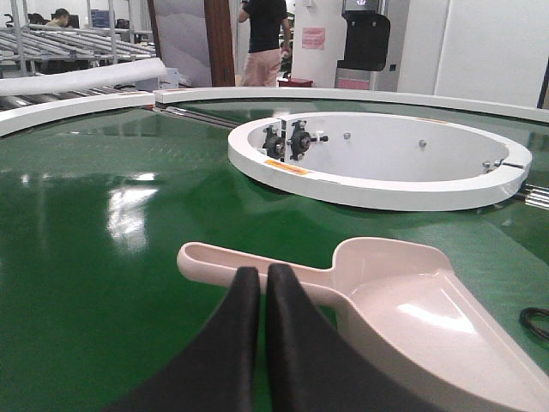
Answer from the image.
Operator: how far is the point at (314,353) from the point at (474,314) in real life
Options: 0.148 m | 0.235 m | 0.093 m | 0.373 m
Robot: 0.373 m
Operator: Which is farther away in this picture, the point at (358,233) or the point at (193,160)?
Options: the point at (358,233) | the point at (193,160)
Robot: the point at (193,160)
Operator: Of the point at (474,314) and the point at (314,353), which has the smaller depth?
Options: the point at (474,314) | the point at (314,353)
Robot: the point at (314,353)
Operator: Give me the direct distance from the point at (193,160) to the point at (230,157).
Options: 0.077 m | 0.142 m | 0.041 m
Robot: 0.077 m
Operator: How far away does the point at (230,157) sit from the point where this was shot?
Options: 0.430 m | 0.787 m | 0.128 m | 0.235 m
Robot: 0.787 m
Operator: Depth-wise, the point at (313,91) or the point at (283,239): which comes first?
Options: the point at (283,239) | the point at (313,91)
Robot: the point at (283,239)
Operator: How long would a straight line from the point at (283,239) to the point at (358,233) be?
Options: 0.101 m | 0.050 m
Robot: 0.101 m
